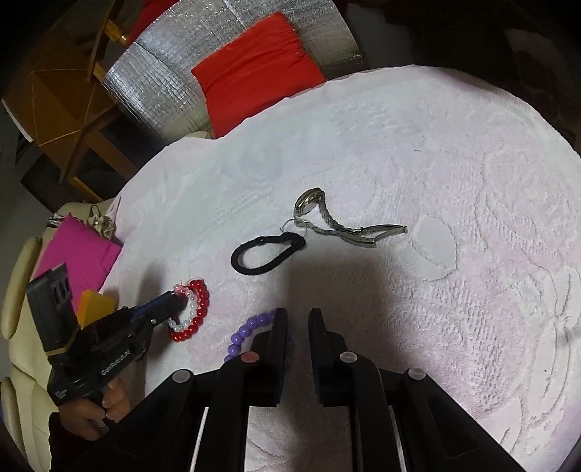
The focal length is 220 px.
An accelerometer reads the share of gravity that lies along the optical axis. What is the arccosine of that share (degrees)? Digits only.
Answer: 46
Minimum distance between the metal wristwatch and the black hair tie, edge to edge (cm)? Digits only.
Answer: 1.0
